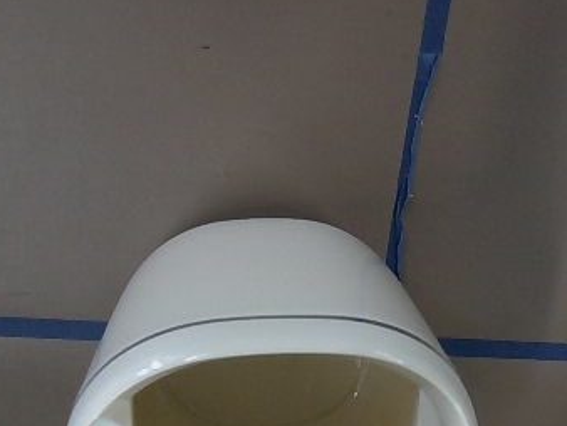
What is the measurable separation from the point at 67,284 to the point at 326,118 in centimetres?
13.5

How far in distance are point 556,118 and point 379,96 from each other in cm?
8.0

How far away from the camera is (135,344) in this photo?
23.0 cm

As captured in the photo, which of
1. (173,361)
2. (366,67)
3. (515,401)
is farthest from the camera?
(515,401)

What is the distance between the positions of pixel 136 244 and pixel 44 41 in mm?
89

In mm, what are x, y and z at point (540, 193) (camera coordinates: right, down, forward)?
(118, -9, 349)

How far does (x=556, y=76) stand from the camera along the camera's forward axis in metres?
0.332

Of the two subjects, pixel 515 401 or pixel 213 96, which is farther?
pixel 515 401

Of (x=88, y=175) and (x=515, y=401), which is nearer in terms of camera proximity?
(x=88, y=175)

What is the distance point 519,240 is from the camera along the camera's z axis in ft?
1.166

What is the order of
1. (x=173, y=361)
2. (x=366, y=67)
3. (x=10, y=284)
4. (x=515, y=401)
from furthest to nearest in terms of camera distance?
1. (x=515, y=401)
2. (x=10, y=284)
3. (x=366, y=67)
4. (x=173, y=361)

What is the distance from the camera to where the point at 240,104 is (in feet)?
1.082

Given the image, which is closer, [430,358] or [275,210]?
[430,358]

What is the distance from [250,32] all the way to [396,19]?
0.059 m

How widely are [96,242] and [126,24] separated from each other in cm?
9.3

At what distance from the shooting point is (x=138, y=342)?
230 millimetres

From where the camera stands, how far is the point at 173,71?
1.064 ft

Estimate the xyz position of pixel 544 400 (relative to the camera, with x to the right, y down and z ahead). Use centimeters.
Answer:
(13.5, 9.7, 38.5)

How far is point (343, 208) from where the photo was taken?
346mm

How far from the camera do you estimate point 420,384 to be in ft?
0.749

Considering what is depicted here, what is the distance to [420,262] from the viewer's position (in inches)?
14.04

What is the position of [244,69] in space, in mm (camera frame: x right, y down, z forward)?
(-16, -58, 325)

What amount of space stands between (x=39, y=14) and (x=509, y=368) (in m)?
0.264
